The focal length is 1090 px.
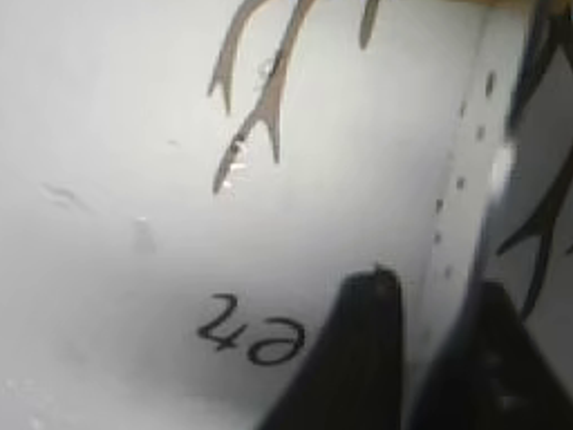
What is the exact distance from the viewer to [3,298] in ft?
0.613

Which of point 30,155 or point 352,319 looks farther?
point 30,155

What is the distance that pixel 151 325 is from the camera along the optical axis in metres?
0.184

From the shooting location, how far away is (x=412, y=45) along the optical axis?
0.170m

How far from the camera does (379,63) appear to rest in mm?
171

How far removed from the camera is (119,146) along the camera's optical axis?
0.180 meters

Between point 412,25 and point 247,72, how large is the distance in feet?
0.090

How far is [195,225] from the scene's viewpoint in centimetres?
18.0

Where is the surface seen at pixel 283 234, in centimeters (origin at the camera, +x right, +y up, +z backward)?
(0.0, -0.3, -17.8)

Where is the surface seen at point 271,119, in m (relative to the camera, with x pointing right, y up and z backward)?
(-0.002, 0.015, -0.175)

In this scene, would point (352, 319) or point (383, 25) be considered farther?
point (383, 25)

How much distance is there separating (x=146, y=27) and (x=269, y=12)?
0.020 metres

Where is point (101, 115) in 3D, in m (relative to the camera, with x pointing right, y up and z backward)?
(-0.029, 0.016, -0.180)

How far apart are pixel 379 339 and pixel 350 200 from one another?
71 mm

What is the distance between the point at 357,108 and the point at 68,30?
0.048 m

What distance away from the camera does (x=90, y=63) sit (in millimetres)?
179

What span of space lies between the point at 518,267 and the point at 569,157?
19 millimetres

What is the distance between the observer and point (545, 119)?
16.9cm

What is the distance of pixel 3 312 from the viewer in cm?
18.7
